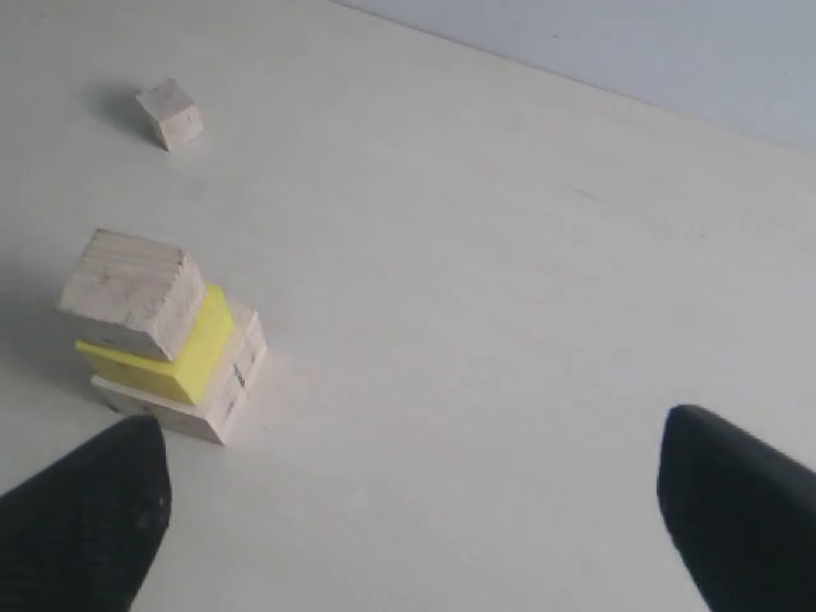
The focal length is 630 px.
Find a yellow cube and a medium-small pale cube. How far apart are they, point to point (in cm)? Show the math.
Yellow cube: at (180, 381), depth ≈ 36.0 cm
Medium-small pale cube: at (174, 114), depth ≈ 56.4 cm
Difference across the image ≈ 22.0 cm
Depth difference = 56.4 − 36.0 = 20.4 cm
Straight-line distance = √(difference across the image² + depth difference²) = √(22.0² + 20.4²) = 30.0 cm
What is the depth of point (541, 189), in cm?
60.4
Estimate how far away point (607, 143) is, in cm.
63.9
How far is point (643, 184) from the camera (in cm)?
61.8
